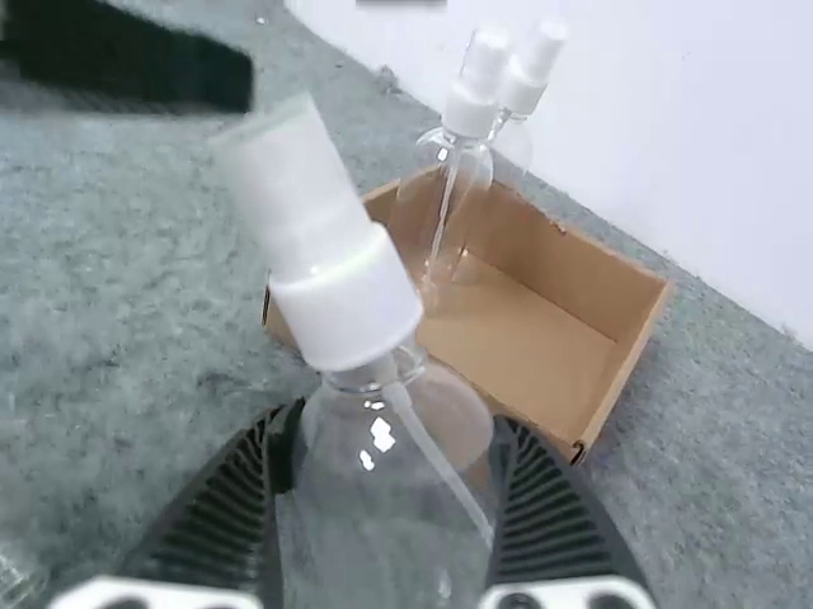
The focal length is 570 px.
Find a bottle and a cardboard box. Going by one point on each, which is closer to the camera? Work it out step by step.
Bottle: pixel (447, 183), depth ≈ 29.2 cm
Cardboard box: pixel (546, 317), depth ≈ 36.0 cm
Comparison: 29.2 < 36.0
Closer: bottle
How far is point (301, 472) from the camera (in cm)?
11.7
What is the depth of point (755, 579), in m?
0.265
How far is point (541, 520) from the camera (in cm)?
9.6
